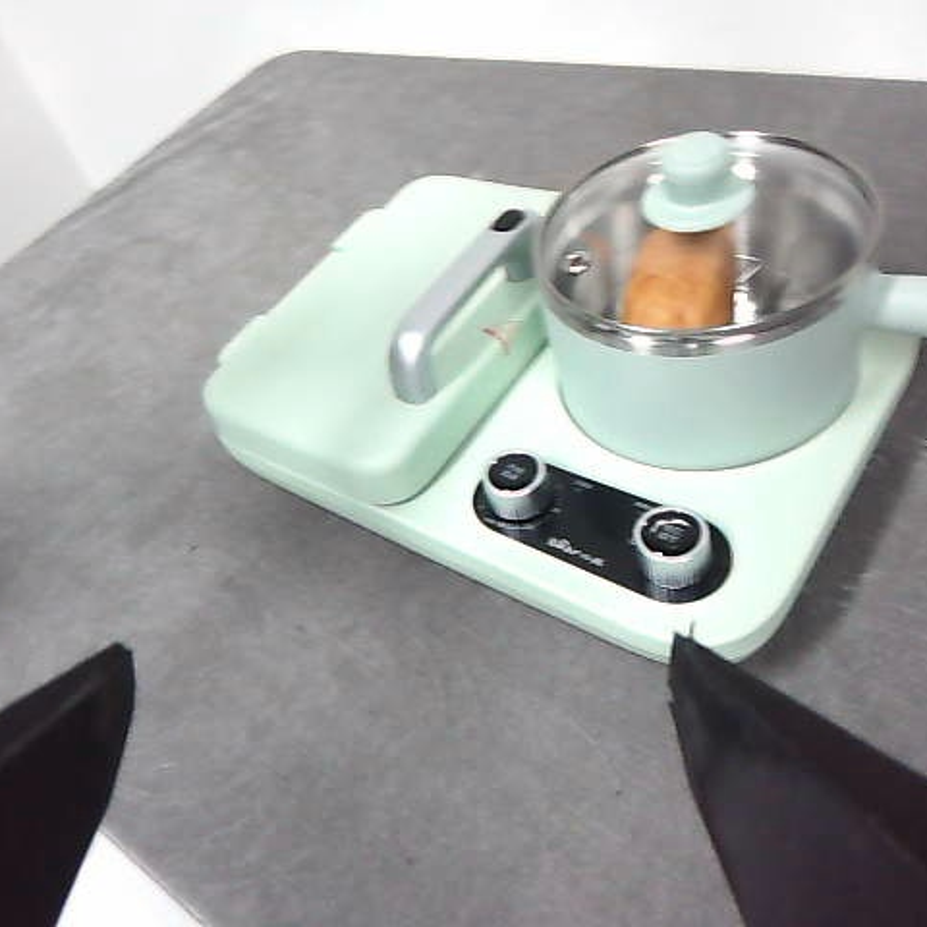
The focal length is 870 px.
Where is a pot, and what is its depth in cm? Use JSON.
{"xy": [734, 394], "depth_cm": 39.4}
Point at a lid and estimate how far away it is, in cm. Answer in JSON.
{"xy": [798, 211], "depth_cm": 42.8}
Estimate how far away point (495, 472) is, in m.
0.444
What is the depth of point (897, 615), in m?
0.419
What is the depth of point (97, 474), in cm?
64.9
